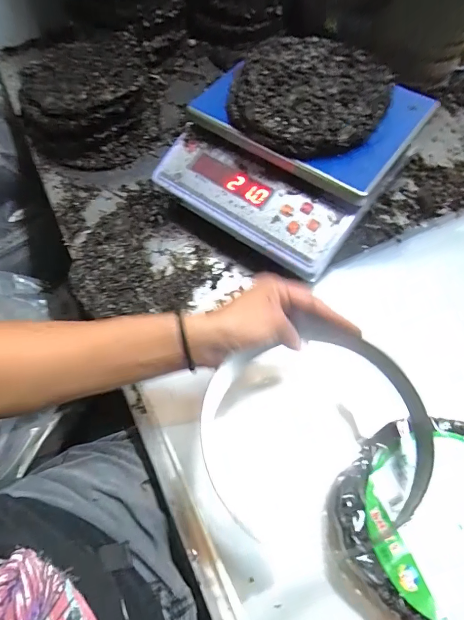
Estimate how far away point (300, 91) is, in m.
0.50
